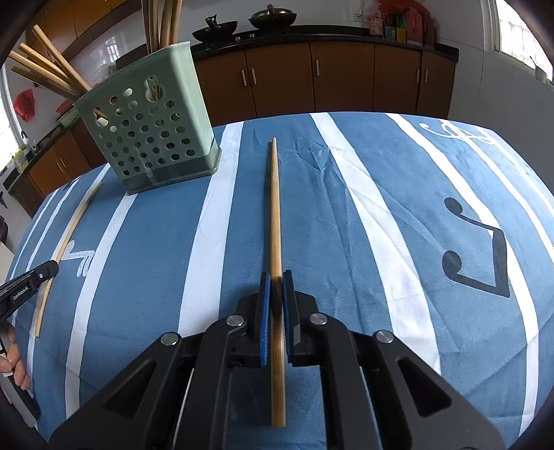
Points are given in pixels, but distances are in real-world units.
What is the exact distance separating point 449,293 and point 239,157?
24.3 cm

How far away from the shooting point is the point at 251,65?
0.989 m

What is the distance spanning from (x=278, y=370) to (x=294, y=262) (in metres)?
0.070

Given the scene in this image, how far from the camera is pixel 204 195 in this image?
200 mm

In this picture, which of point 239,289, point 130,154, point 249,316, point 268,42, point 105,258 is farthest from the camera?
point 268,42

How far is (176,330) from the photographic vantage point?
116mm

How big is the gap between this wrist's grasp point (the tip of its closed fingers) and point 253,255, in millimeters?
29

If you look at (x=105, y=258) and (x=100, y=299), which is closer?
(x=100, y=299)

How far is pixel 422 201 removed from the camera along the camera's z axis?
0.529 ft

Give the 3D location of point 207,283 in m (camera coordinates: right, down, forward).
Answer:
(-0.048, 0.040, 0.137)

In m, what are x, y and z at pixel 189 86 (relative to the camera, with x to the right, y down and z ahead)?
(-0.080, -0.127, 0.154)

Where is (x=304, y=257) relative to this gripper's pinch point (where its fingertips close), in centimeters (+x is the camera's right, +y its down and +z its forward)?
(1.8, -1.5, 1.3)

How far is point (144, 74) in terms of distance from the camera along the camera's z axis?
0.403 feet

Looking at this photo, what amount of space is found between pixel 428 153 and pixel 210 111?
133.0cm

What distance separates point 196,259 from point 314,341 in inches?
4.36

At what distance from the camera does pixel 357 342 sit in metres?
0.071

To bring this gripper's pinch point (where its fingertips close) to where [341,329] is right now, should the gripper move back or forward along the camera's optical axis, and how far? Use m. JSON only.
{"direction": "back", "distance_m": 0.057}

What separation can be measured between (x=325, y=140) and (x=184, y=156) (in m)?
0.164

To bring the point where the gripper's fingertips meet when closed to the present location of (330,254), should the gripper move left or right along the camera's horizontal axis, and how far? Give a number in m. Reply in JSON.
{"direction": "right", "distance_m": 0.035}

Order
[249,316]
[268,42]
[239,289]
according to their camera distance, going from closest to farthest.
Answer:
[249,316] < [239,289] < [268,42]

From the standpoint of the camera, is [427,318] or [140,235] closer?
[427,318]

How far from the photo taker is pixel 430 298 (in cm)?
10.7

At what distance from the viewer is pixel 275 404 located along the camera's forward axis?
0.264 ft

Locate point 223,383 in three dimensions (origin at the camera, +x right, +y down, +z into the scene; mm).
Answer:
(-16, 47, 49)

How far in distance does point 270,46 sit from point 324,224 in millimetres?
1263

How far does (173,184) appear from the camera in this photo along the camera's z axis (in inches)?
8.76

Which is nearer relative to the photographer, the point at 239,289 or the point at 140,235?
the point at 239,289
